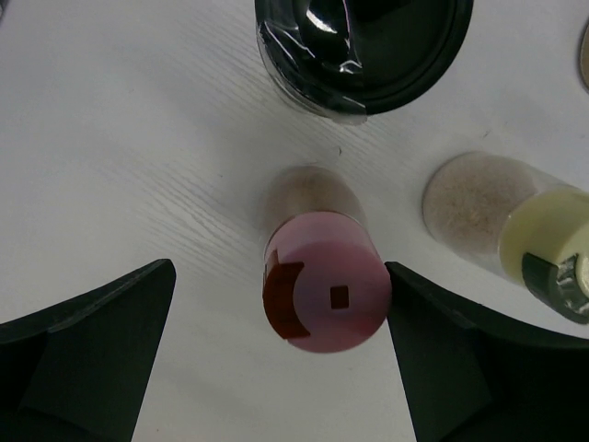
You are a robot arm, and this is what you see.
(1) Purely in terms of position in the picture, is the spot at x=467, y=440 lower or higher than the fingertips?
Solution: Lower
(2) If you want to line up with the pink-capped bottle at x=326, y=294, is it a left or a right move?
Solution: Right!
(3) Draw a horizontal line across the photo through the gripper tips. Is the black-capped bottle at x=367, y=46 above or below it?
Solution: Above
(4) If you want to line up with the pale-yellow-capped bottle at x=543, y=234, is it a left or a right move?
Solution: Right!
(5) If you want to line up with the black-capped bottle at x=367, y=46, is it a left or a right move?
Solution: Right!
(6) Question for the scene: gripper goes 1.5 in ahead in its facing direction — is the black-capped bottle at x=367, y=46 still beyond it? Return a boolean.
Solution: False
